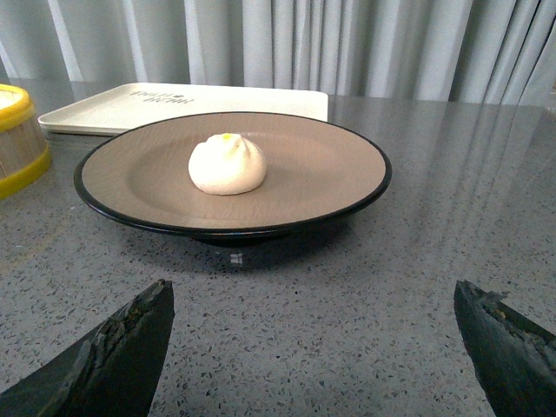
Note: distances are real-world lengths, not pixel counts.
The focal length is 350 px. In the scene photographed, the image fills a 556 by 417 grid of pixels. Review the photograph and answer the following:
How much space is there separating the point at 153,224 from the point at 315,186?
0.449 ft

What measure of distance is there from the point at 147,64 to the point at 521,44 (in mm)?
695

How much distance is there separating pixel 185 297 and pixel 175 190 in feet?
0.318

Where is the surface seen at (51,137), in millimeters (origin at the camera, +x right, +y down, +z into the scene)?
(-291, -96, 439)

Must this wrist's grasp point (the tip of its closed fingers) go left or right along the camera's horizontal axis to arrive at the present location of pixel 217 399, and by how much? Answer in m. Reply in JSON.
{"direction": "left", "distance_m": 0.034}

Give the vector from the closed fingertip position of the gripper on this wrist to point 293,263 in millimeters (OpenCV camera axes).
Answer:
(2, 11, 129)

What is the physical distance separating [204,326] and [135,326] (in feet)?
0.363

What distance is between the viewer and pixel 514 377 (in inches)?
3.03

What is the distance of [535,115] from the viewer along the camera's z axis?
1.964 ft

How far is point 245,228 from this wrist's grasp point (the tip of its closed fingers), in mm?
76

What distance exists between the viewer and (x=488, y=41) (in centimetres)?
60.5

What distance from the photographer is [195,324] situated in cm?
18.3

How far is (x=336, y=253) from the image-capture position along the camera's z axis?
0.240 m

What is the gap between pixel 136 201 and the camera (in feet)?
0.686

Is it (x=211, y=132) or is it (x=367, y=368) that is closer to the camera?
(x=367, y=368)

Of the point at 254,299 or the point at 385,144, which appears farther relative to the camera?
the point at 385,144

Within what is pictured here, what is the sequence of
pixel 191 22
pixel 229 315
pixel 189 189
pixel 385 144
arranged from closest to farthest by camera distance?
pixel 229 315, pixel 189 189, pixel 385 144, pixel 191 22

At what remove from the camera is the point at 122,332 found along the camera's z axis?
74 millimetres

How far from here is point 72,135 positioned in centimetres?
44.7

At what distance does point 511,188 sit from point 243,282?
289 millimetres

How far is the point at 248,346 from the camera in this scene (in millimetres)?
172

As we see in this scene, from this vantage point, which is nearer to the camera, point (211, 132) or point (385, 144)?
point (211, 132)

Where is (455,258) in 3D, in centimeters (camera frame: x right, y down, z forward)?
(12.3, 3.2, 23.9)

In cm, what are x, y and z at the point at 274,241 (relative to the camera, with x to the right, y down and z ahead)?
(-0.2, 2.1, 24.9)

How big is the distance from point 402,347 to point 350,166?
14.5 centimetres

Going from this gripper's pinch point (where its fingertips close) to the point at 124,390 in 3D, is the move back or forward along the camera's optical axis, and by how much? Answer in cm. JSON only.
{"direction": "back", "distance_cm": 2.6}

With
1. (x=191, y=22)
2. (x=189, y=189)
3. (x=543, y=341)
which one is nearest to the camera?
(x=543, y=341)
